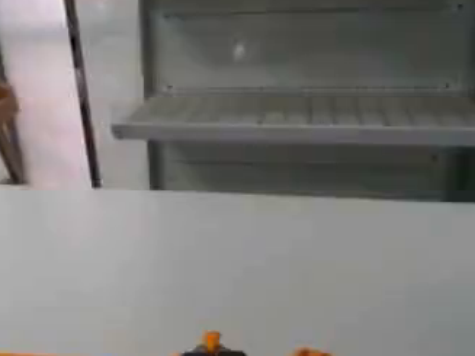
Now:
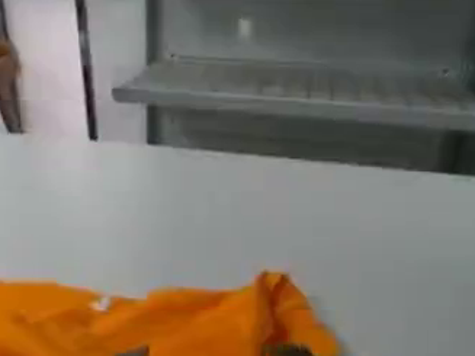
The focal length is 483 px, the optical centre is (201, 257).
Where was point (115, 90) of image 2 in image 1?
[114, 127]
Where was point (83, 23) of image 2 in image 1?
[79, 60]
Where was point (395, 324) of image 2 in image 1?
out of view
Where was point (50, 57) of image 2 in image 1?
[47, 95]
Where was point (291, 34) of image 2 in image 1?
[288, 58]
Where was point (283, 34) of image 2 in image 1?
[280, 58]
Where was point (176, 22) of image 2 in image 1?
[171, 54]
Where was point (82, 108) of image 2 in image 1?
[82, 143]
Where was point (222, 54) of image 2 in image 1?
[220, 82]
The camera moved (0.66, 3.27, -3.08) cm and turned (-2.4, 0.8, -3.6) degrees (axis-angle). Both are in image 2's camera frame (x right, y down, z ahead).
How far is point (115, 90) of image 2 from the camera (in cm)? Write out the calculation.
Same point in image 1: (114, 127)
Lens distortion: small
Corrected for the turn = (114, 127) rotated by (2.4, -0.8, 3.6) degrees = (115, 99)
Disparity in y = 99 − 90 = 9 px, too small to triangulate
Estimated depth ≈ 120.2 cm
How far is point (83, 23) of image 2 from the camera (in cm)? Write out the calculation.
Same point in image 1: (79, 60)
Lens distortion: small
Corrected for the turn = (79, 60) rotated by (2.4, -0.8, 3.6) degrees = (83, 28)
Disparity in y = 28 − 23 = 5 px, too small to triangulate
Estimated depth ≈ 104.1 cm
